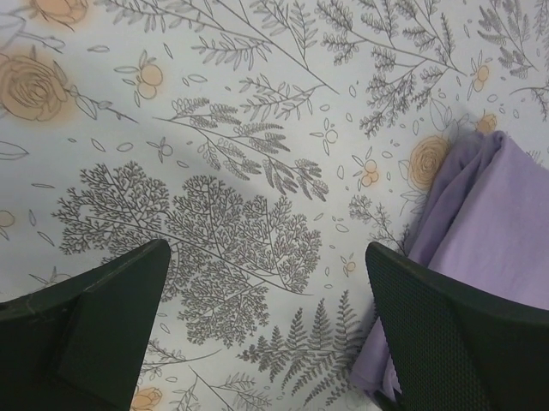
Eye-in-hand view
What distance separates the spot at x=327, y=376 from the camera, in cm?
Its depth is about 26.3 cm.
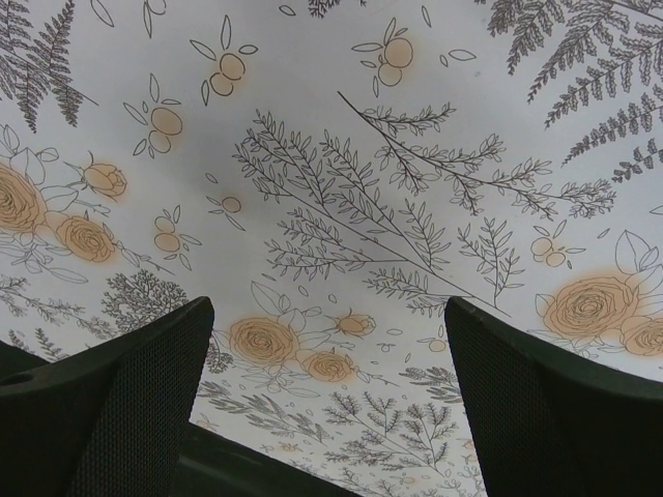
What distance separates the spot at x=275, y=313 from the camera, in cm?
Its depth is about 22.0 cm.
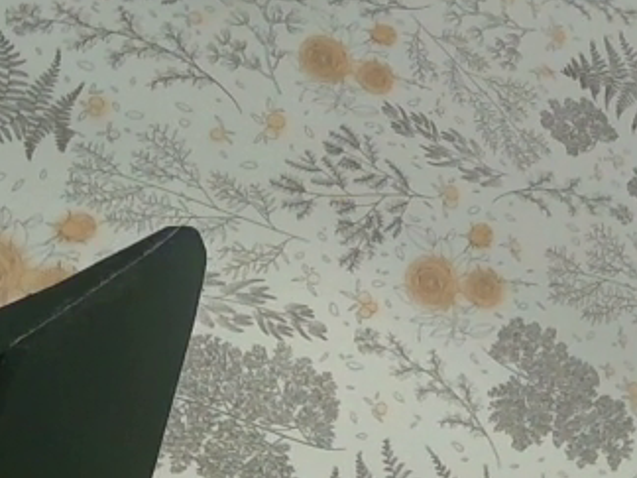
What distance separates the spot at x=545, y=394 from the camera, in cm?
Its depth is about 54.4 cm.
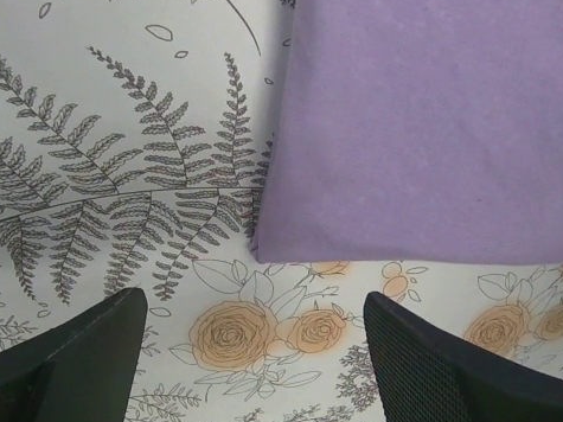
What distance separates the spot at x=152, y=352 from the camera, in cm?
Its depth is about 19.9 cm.
